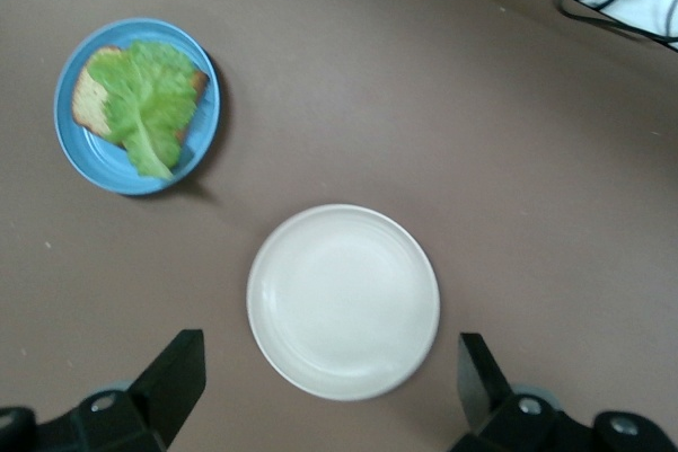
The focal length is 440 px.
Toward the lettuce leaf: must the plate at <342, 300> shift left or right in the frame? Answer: left
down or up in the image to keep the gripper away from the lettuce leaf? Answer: down
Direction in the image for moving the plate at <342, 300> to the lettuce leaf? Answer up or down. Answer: up
